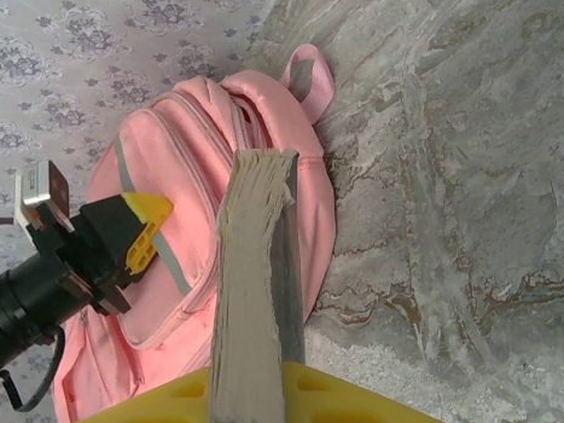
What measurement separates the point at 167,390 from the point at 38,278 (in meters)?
0.29

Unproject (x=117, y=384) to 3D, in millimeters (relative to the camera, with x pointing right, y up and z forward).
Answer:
(-143, -151, 399)

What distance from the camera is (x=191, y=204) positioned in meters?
0.36

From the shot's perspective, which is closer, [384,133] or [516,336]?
[516,336]

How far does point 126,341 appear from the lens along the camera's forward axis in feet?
1.36

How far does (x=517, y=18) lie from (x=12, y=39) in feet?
1.54

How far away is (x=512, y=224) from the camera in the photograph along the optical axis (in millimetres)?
262

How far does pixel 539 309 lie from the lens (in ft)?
0.81

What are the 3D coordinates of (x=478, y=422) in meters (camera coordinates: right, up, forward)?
(0.106, -0.114, 0.263)

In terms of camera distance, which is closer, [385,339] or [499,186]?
[499,186]

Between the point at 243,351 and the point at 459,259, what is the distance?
0.24 m

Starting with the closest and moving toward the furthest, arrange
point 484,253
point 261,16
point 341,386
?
point 341,386 → point 484,253 → point 261,16

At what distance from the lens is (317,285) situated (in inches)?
14.75

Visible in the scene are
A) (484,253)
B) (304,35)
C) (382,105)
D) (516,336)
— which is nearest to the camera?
(516,336)

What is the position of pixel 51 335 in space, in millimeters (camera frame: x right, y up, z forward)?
(-172, -93, 339)

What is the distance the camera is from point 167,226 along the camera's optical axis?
372 mm

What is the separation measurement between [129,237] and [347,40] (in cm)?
23.9

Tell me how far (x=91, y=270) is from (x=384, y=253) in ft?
0.70

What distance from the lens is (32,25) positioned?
471 millimetres

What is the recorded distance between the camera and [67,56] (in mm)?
508

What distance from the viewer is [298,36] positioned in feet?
1.49

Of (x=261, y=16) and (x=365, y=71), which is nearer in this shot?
(x=365, y=71)

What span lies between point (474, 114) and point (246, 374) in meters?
0.26
